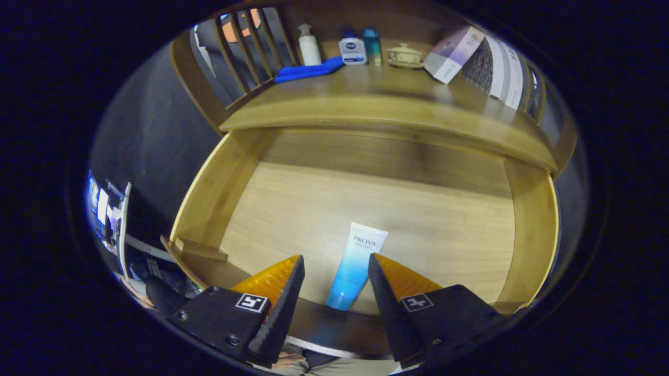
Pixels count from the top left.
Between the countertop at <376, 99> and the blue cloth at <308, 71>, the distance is 22 centimeters.
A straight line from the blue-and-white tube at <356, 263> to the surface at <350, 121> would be 18 centimeters long.
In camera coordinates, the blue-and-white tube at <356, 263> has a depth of 18 centimeters.
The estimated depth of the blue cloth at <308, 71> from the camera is 26 centimeters.
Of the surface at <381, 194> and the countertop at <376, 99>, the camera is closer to the countertop at <376, 99>.
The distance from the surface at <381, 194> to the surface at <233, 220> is 26 centimeters.
